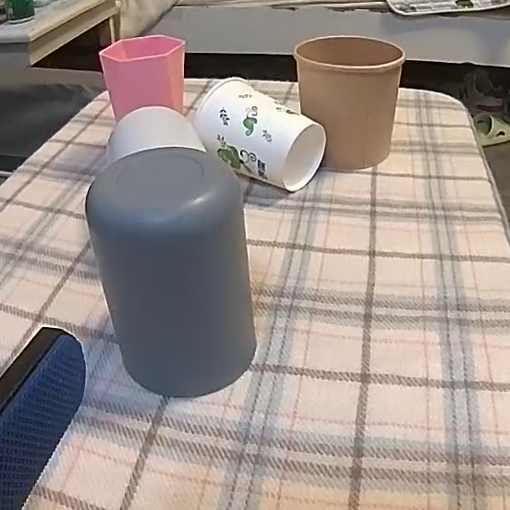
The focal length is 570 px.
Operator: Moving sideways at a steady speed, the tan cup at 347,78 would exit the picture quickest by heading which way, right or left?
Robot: right
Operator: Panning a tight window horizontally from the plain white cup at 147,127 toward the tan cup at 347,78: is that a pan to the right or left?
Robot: right
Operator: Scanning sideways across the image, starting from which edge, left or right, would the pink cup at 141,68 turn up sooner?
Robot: left
